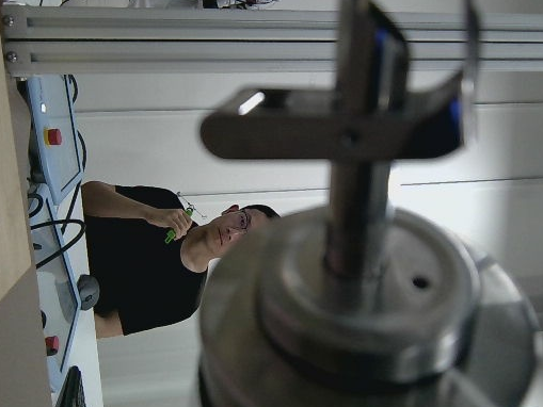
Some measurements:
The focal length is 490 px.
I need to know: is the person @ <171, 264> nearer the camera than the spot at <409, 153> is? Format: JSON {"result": false}
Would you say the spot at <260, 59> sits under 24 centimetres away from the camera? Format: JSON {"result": false}
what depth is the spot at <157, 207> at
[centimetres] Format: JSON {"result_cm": 159.1}
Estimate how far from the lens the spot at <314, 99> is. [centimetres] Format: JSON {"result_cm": 13.9}
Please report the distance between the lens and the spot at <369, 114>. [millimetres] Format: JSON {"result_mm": 126}
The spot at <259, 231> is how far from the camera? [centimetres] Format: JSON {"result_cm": 17.3}
